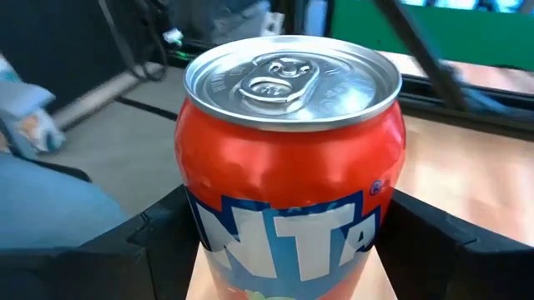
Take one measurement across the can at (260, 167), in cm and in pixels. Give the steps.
True size ≈ 5.8 cm
Opposite edges: (179, 167), (400, 167)
Size in the image = 400 - 179 = 221 px
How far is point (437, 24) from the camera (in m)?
1.069
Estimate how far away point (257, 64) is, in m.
0.078
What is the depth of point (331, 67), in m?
0.076
